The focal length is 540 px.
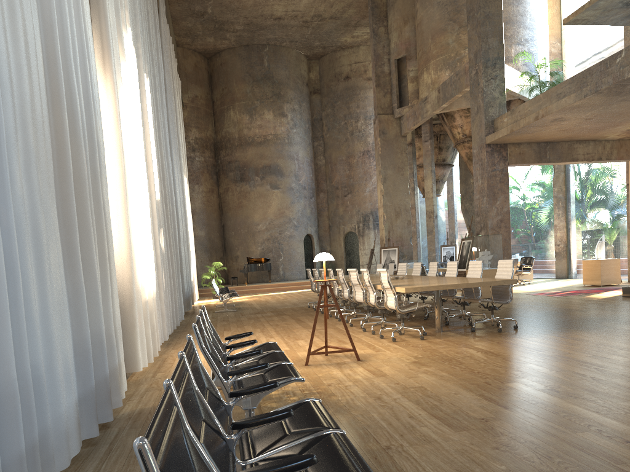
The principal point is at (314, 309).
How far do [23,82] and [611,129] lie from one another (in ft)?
44.5

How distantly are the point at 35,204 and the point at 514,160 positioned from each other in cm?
1311

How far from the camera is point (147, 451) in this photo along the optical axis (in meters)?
1.11

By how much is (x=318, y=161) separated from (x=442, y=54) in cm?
1183

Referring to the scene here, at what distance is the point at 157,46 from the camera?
11.6 meters

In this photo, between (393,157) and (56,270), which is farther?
(393,157)

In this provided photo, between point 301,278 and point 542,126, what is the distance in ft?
52.7

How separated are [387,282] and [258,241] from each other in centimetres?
1928

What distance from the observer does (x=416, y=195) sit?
21.8 meters

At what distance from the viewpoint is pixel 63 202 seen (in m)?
3.54

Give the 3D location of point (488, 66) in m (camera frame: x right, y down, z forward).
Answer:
(4.33, -6.07, 13.52)

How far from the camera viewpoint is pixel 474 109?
14.0 m

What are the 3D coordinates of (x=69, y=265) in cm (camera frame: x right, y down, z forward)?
(-162, -29, 357)

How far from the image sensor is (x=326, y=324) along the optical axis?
21.7ft

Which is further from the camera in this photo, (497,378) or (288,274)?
(288,274)

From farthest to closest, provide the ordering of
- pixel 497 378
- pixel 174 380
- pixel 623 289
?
pixel 623 289 → pixel 497 378 → pixel 174 380

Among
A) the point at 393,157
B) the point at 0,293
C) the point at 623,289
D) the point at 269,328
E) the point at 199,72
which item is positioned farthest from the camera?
the point at 199,72

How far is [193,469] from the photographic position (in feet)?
5.16

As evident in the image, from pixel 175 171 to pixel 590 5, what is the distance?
34.2 feet

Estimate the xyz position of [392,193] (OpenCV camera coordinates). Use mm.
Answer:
(2949, -4390, 20484)

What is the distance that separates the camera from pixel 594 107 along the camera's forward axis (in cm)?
1073

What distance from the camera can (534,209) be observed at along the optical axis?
1544 inches
